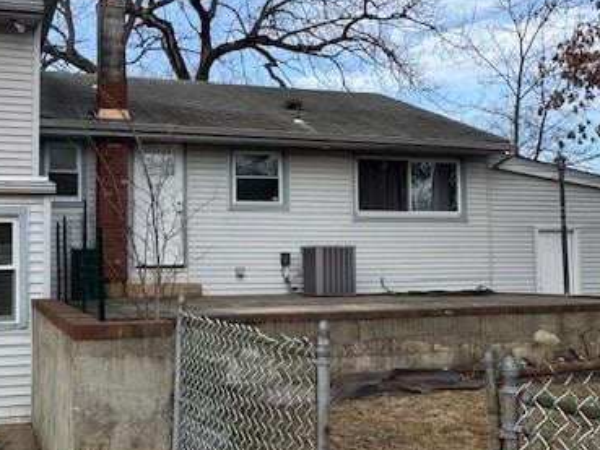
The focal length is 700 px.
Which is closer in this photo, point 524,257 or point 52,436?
point 52,436

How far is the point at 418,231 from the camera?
1301 cm

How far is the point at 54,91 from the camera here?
1199 centimetres

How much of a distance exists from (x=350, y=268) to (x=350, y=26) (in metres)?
13.3

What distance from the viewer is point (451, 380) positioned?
299 inches

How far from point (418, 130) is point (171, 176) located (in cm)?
513

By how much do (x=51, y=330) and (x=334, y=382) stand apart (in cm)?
286

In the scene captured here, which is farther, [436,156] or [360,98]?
[360,98]

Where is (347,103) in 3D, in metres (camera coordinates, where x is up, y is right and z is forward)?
(2.67, 1.00, 15.52)

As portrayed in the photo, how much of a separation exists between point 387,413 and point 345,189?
6397 millimetres

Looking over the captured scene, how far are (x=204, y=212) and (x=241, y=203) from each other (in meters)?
0.67

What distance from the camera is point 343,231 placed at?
40.6 ft

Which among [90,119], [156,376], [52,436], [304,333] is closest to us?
[156,376]

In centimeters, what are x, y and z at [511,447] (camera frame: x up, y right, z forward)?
(-61, 58, 203)

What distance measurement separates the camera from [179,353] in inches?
169

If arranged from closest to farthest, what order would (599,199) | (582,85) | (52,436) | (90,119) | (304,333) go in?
1. (52,436)
2. (304,333)
3. (90,119)
4. (582,85)
5. (599,199)

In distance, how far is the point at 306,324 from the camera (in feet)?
23.1

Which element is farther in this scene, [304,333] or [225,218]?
[225,218]

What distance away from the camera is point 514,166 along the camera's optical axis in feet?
45.8

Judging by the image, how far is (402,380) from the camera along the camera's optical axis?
24.5ft

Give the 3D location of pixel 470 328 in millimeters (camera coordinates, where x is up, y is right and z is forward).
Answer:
(-1157, 1876, 8125)

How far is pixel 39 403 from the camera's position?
22.0 ft

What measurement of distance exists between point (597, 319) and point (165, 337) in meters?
6.42
